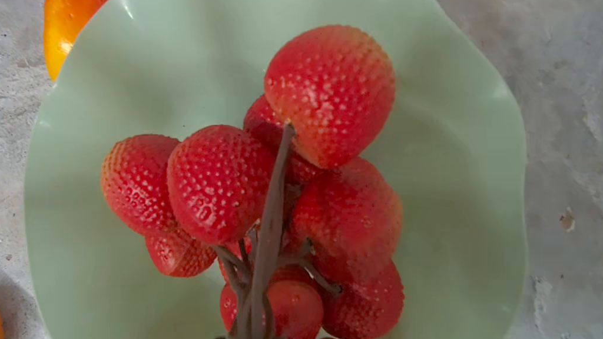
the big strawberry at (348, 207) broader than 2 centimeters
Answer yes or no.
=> Yes
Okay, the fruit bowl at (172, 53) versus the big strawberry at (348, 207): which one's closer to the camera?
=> The big strawberry is closer.
